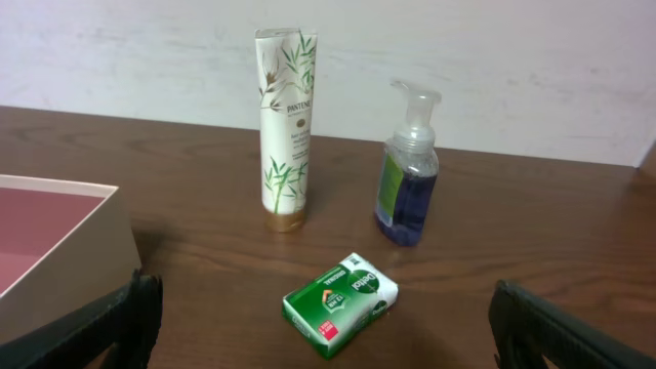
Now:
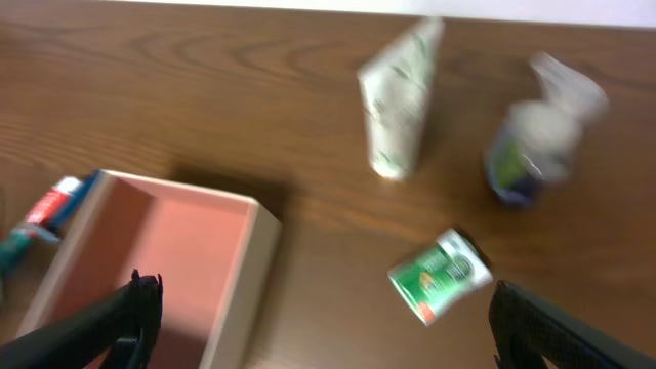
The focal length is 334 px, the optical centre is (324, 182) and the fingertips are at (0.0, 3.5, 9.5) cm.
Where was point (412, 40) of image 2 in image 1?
[297, 33]
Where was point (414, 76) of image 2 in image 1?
[297, 69]
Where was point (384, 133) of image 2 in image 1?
[274, 120]
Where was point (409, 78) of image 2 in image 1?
[293, 67]
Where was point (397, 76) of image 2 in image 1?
[283, 55]
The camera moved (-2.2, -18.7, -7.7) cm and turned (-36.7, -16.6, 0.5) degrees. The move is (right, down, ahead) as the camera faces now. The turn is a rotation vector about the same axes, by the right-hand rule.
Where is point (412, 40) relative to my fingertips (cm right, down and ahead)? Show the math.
Same point in image 1: (297, 33)
Lens distortion: small
Corrected for the turn = (297, 33) rotated by (36.7, 16.6, -0.5) degrees = (415, -429)
Shift in y = -429 - 40 = -469 px
Pixels from centre = -429 - 182 = -611 px
Depth = (focal length · move down - pixels from centre · move ahead) / shift = (334 · (-18.7) - (-611) · (-7.7)) / (-469) = (-6245.8 - 4704.7) / (-469) = -10950.5 / (-469) = 23.3 cm
Right of the camera = (x - centre x) · depth / focal length = (412 - 324) · 23.3 / 334 = 6.1 cm
Down from the camera = (y - centre y) · depth / focal length = (40 - 182) · 23.3 / 334 = -9.9 cm
From the fingertips = (right, down, depth) - fingertips = (6.1, -9.9, 23.3) - (0.0, 3.5, 9.5) = (6.1, -13.4, 13.8) cm
Between the fingers? no
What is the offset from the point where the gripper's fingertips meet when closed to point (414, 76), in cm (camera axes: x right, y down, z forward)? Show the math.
Same point in image 1: (297, 69)
Lens distortion: small
Corrected for the turn = (297, 69) rotated by (36.7, 16.6, -0.5) degrees = (411, -313)
Shift in y = -313 - 76 = -389 px
Pixels from centre = -313 - 182 = -495 px
Depth = (focal length · move down - pixels from centre · move ahead) / shift = (334 · (-18.7) - (-495) · (-7.7)) / (-389) = (-6245.8 - 3811.5) / (-389) = -10057.3 / (-389) = 25.9 cm
Right of the camera = (x - centre x) · depth / focal length = (414 - 324) · 25.9 / 334 = 7.0 cm
Down from the camera = (y - centre y) · depth / focal length = (76 - 182) · 25.9 / 334 = -8.2 cm
From the fingertips = (right, down, depth) - fingertips = (7.0, -8.2, 25.9) - (0.0, 3.5, 9.5) = (7.0, -11.7, 16.4) cm
Between the fingers? no
